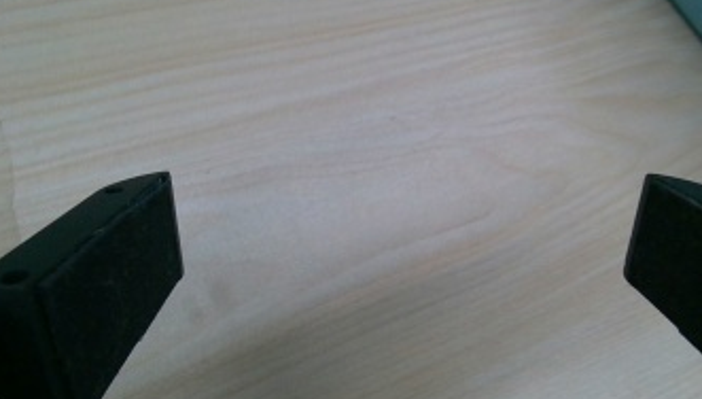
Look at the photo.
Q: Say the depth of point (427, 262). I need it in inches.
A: 5.7 in
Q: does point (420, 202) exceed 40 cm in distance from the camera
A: no
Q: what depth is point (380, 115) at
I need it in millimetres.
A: 164 mm
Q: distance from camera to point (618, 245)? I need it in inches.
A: 6.0 in
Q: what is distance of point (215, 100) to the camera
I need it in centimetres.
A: 16.0 cm
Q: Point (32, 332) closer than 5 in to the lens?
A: yes
